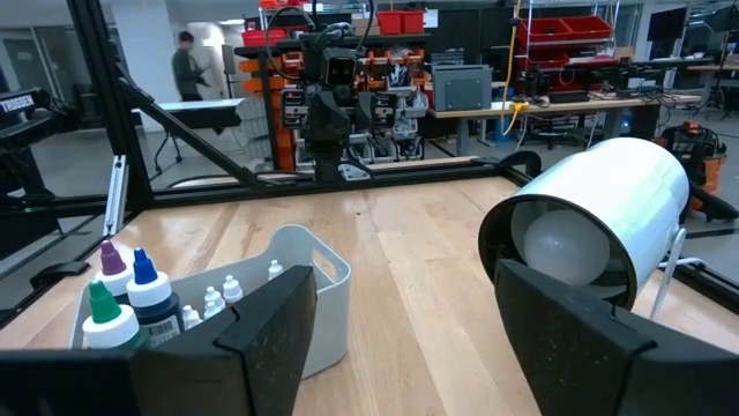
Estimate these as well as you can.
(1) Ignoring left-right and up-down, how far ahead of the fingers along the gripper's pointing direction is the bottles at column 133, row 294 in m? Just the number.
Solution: 0.120
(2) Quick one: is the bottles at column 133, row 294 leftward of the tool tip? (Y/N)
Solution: Y
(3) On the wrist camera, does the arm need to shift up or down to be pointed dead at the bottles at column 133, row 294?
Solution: down
